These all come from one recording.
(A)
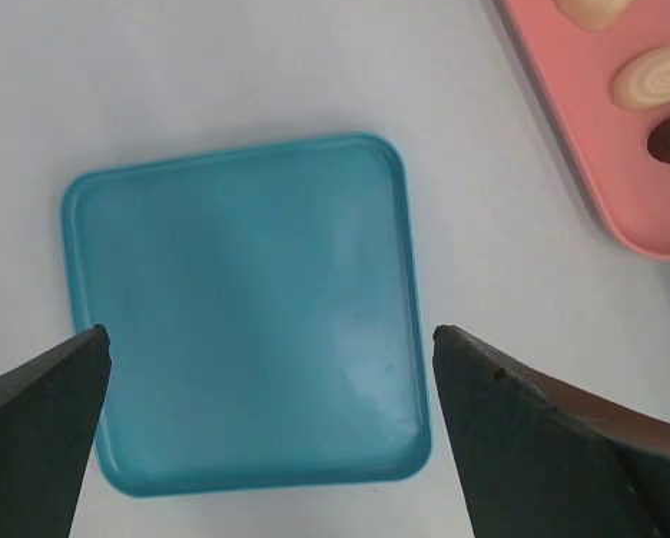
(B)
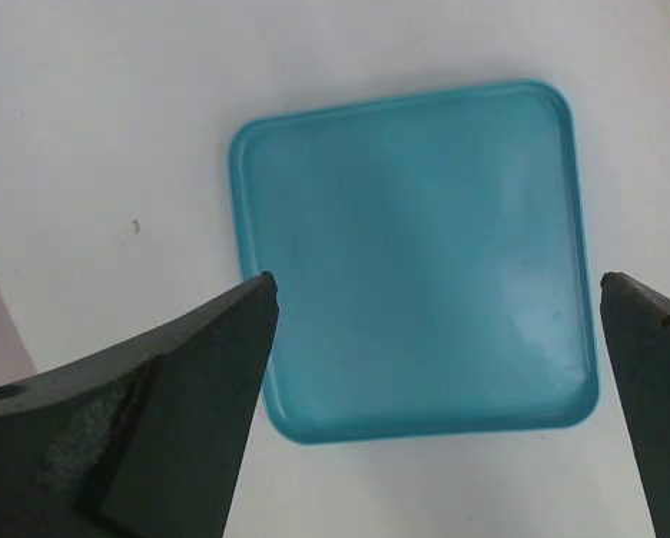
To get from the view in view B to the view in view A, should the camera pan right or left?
right
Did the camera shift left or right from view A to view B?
left
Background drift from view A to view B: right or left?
right
